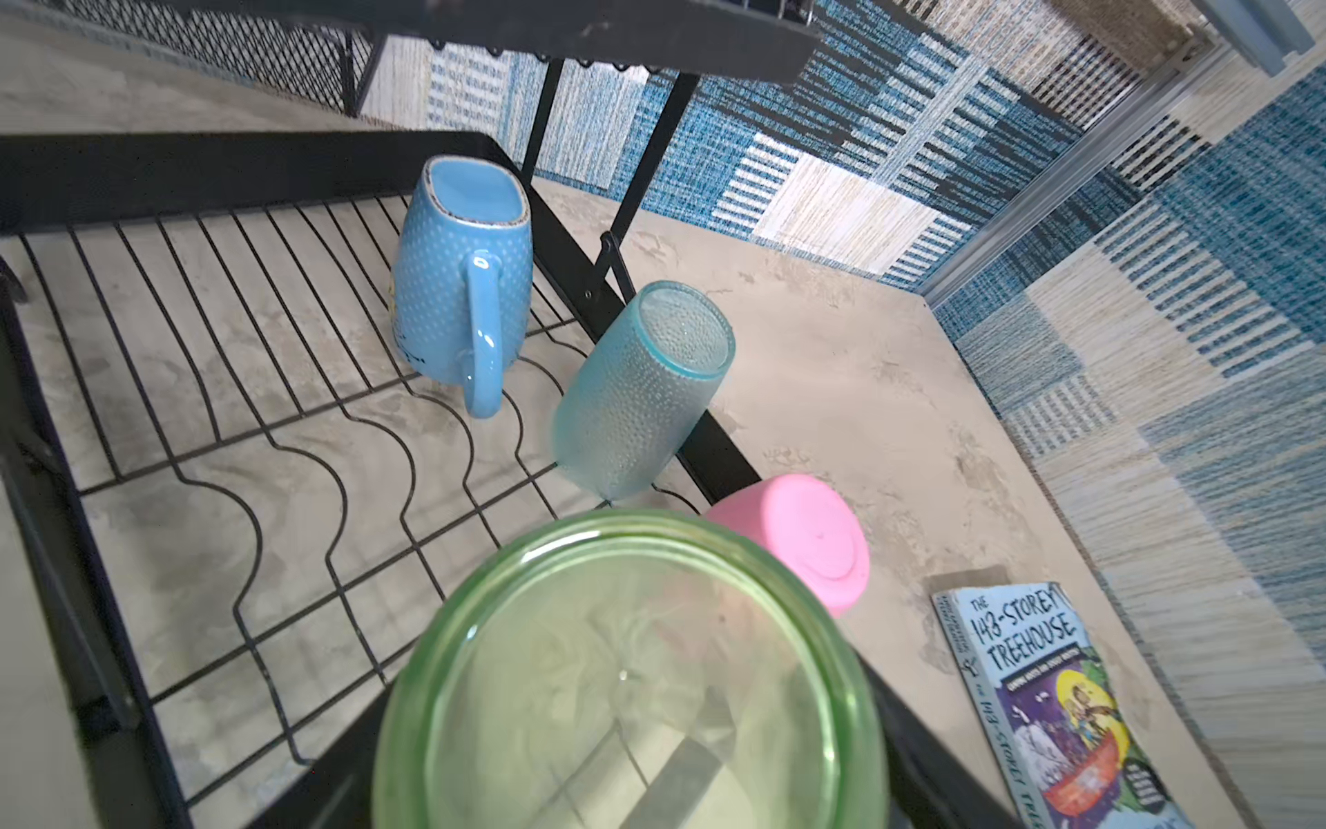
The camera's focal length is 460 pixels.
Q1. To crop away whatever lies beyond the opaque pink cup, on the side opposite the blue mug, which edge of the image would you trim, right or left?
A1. right

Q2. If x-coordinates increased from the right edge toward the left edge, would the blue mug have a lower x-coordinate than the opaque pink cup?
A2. no

